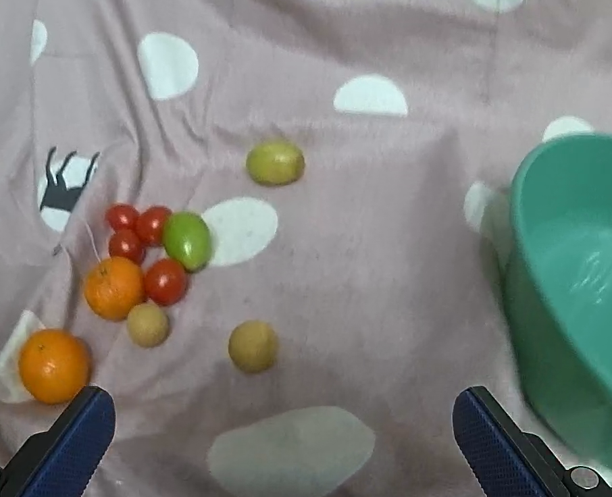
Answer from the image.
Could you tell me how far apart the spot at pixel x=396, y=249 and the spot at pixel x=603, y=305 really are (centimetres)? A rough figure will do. 15
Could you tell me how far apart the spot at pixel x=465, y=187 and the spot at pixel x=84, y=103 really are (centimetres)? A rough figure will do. 34
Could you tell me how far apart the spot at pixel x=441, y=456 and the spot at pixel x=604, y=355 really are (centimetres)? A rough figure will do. 13
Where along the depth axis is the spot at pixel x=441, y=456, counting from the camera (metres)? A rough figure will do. 0.15
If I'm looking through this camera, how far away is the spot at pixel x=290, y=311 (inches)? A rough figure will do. 10
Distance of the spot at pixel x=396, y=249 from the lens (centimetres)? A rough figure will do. 26
